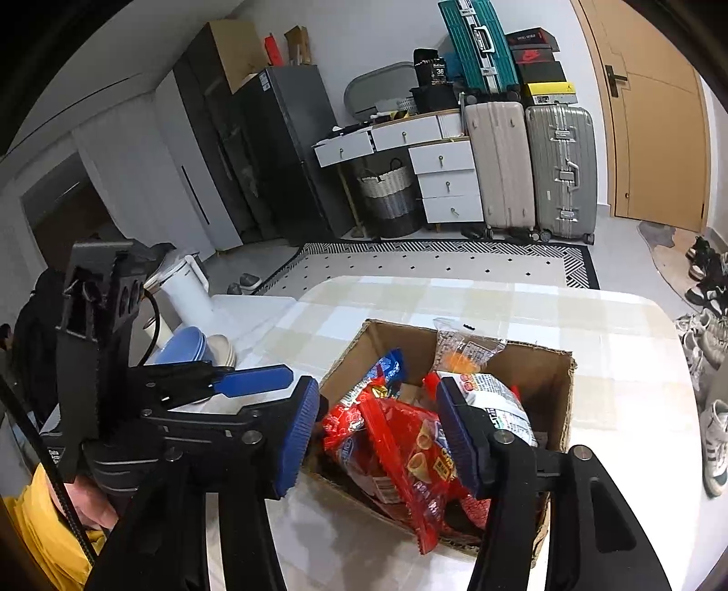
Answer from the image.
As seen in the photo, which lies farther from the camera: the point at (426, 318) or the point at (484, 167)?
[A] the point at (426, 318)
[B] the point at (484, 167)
B
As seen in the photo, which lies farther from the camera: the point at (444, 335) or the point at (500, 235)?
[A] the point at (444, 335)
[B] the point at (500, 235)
B
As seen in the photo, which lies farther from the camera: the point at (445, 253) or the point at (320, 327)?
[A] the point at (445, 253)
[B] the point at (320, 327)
A
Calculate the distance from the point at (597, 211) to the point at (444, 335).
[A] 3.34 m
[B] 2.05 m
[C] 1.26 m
B
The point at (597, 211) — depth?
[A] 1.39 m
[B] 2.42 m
A
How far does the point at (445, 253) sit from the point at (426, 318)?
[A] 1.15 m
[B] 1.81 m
A
